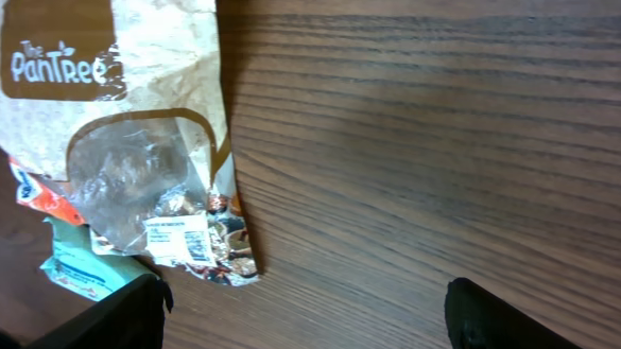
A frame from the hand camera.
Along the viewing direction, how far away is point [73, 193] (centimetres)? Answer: Approx. 20.4 centimetres
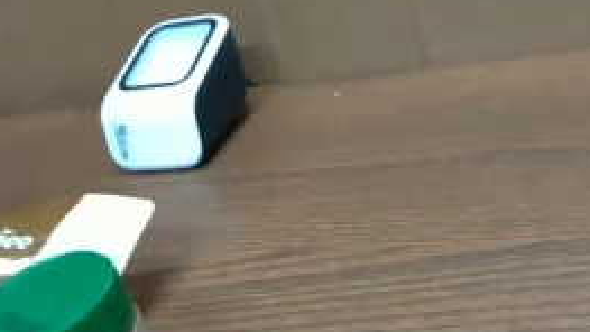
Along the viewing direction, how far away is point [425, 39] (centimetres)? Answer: Approx. 62.3 centimetres
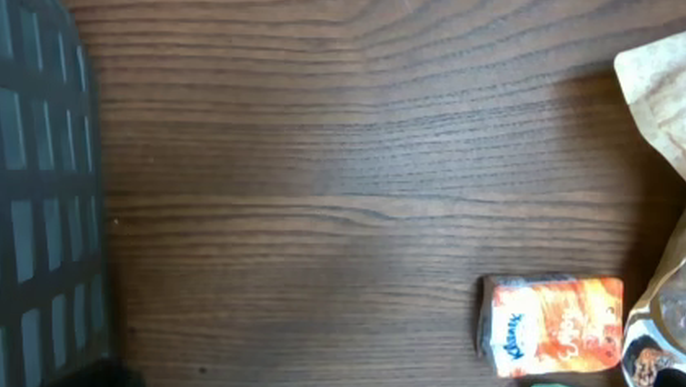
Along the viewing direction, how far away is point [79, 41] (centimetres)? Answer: Approx. 27.7 centimetres
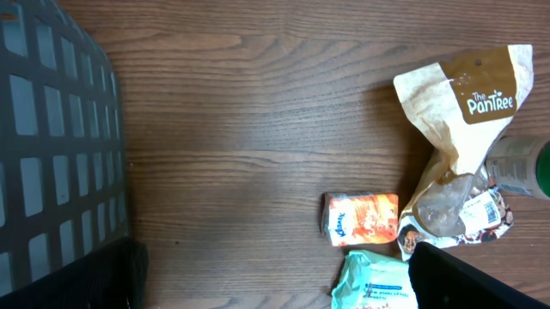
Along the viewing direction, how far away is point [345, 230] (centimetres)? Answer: Approx. 29.0 centimetres
